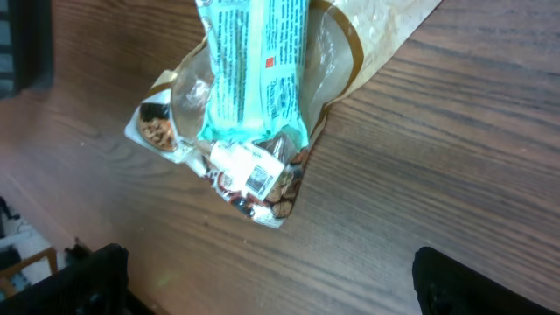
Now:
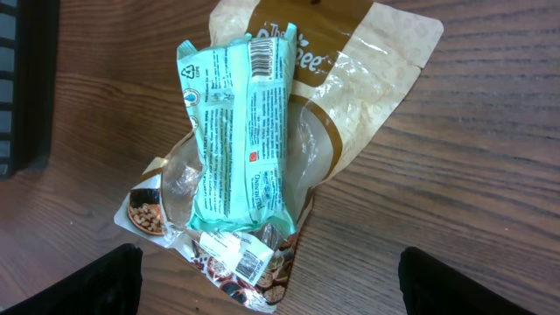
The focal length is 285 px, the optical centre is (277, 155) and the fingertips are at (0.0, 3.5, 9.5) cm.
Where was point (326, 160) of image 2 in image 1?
[345, 74]
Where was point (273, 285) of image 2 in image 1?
[281, 200]
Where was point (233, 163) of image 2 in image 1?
[248, 70]
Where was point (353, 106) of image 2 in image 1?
[380, 13]
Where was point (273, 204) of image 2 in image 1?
[288, 112]
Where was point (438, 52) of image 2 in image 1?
out of view
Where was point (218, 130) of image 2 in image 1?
[232, 34]
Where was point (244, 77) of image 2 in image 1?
out of view
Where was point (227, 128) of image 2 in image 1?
[243, 32]
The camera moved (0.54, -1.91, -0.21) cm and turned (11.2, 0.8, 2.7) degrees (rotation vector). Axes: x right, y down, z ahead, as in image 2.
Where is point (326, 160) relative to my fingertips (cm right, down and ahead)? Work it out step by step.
Match in image 1: (345, 74)
Lens distortion: small
Without the rotation = (345, 74) rotated by (-11.2, -0.8, -2.7) degrees = (336, 129)
Parallax in y = 129 - 160 = -31 px
Pixels from centre = 129 - 155 = -26 px
Depth = (focal length × move down - pixels from centre × move ahead) / parallax = (285 × (-1.91) - (-26) × (-0.21)) / (-31) = (-544.35 - 5.46) / (-31) = -549.81 / (-31) = 17.7 cm
Right of the camera = (x - centre x) × depth / focal length = (326 - 277) × 17.7 / 285 = 3.0 cm
Down from the camera = (y - centre y) × depth / focal length = (160 - 155) × 17.7 / 285 = 0.3 cm
From the fingertips = (right, down, depth) - fingertips = (3.0, 0.3, 17.7) - (0.0, 3.5, 9.5) = (3.0, -3.2, 8.2) cm
Would closing now pinch that exact spot? no
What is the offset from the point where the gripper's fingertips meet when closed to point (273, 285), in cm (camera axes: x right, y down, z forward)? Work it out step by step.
Match in image 1: (281, 200)
Lens distortion: small
Without the rotation = (281, 200) rotated by (-11.2, -0.8, -2.7) degrees = (281, 260)
Parallax in y = 260 - 285 = -25 px
Pixels from centre = 260 - 155 = 105 px
Depth = (focal length × move down - pixels from centre × move ahead) / parallax = (285 × (-1.91) - 105 × (-0.21)) / (-25) = (-544.35 - (-22.05)) / (-25) = -522.3 / (-25) = 20.9 cm
Right of the camera = (x - centre x) × depth / focal length = (273 - 277) × 20.9 / 285 = -0.3 cm
Down from the camera = (y - centre y) × depth / focal length = (285 - 155) × 20.9 / 285 = 9.5 cm
From the fingertips = (right, down, depth) - fingertips = (-0.3, 9.5, 20.9) - (0.0, 3.5, 9.5) = (-0.3, 6.0, 11.4) cm
Would closing now pinch that exact spot? no
